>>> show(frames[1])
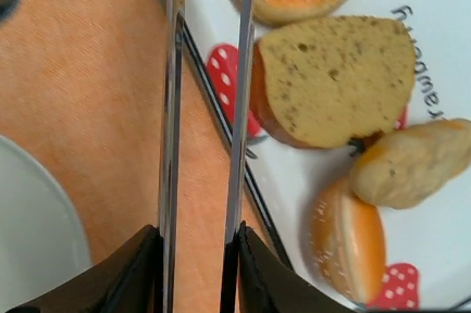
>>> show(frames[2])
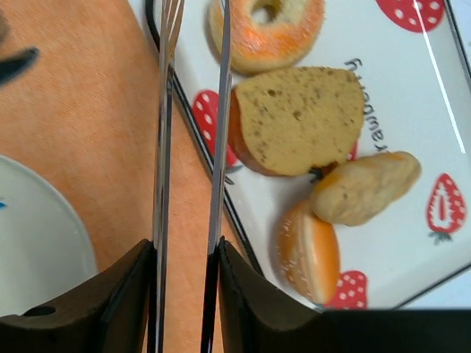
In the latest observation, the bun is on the right.
